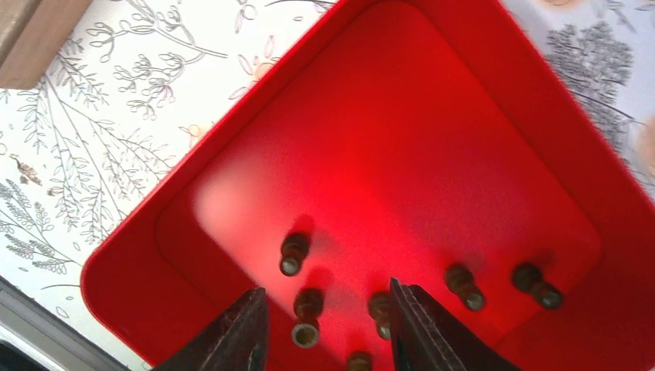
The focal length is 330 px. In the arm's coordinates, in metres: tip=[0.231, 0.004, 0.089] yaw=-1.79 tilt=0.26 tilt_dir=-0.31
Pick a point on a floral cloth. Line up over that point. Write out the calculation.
Floral cloth: at (162, 59)
Spot straight below the gripper: (333, 223)
Gap right in the image ~ -0.083 m
Gap up in the image ~ 0.085 m
Image right, in the arm's axes = (cos(yaw), sin(yaw)) = (cos(-1.79), sin(-1.79)) = (-0.217, -0.976)
Image up, in the arm's axes = (-sin(yaw), cos(yaw)) = (0.976, -0.217)
Move = gap right * image right + gap up * image up = -0.083 * (-0.217, -0.976) + 0.085 * (0.976, -0.217) = (0.101, 0.063) m
New position = tip + move = (0.231, 0.004) + (0.101, 0.063) = (0.332, 0.067) m
Length of the move = sqrt(0.101**2 + 0.063**2) = 0.119 m
Lined up before the move (within 0.02 m)? 0.119 >= 0.02, so no
